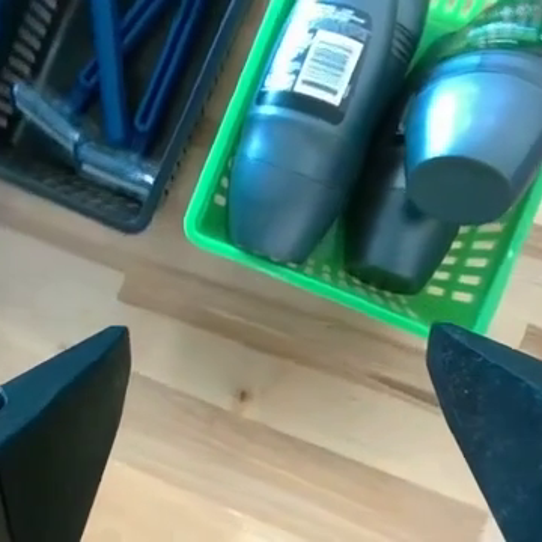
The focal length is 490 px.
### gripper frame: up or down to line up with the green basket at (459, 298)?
down

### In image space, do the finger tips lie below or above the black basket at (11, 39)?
below

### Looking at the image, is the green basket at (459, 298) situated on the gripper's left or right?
right

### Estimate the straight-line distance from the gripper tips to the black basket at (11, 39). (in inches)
8.3

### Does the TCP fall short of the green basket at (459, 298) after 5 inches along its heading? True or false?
false

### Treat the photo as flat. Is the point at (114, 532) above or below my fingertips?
below

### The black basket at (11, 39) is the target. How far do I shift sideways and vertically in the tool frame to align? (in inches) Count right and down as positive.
(-4.8, -3.1)

